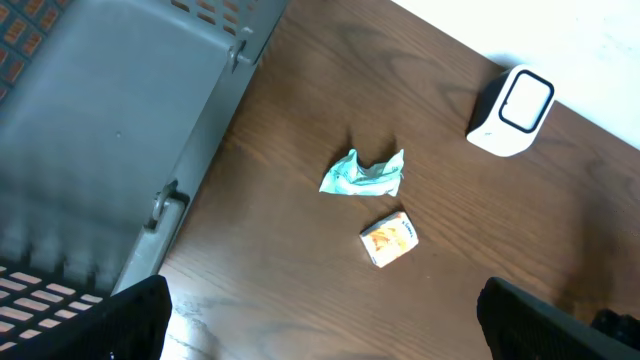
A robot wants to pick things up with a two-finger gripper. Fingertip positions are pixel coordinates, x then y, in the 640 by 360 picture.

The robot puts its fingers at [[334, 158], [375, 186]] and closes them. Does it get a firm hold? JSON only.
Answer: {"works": false, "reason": "finger_hits_object"}

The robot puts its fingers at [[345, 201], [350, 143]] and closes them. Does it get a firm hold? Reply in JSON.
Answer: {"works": true}

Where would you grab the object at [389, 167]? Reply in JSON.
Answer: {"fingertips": [[339, 155], [380, 200]]}

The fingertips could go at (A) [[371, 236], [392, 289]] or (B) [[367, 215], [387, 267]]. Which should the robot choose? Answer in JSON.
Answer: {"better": "B", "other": "finger_hits_object"}

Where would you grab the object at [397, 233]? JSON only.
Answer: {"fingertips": [[369, 214], [399, 261]]}

